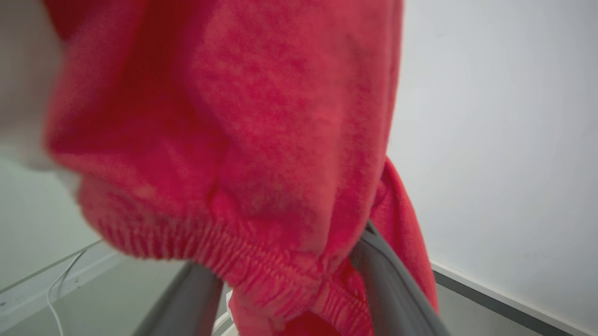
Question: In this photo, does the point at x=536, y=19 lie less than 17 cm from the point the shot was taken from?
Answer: No

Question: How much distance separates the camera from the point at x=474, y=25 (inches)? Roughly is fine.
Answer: About 15 in.

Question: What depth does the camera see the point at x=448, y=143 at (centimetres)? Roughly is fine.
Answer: Somewhere near 50 cm.

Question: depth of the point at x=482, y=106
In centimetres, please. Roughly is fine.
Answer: That's 43 cm.

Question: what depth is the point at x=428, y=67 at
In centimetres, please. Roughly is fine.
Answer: It's 46 cm away.

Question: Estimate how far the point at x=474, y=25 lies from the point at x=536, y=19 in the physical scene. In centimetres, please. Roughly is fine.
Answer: My estimate is 9 cm.

